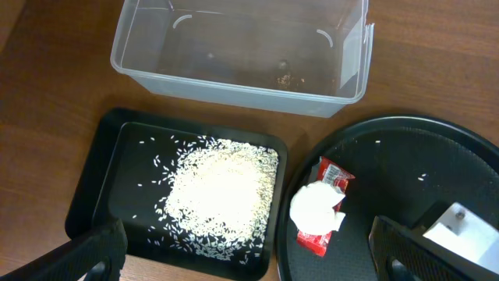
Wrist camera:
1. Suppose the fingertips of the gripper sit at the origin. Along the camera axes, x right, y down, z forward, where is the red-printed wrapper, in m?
(0.115, 0.014, 0.253)
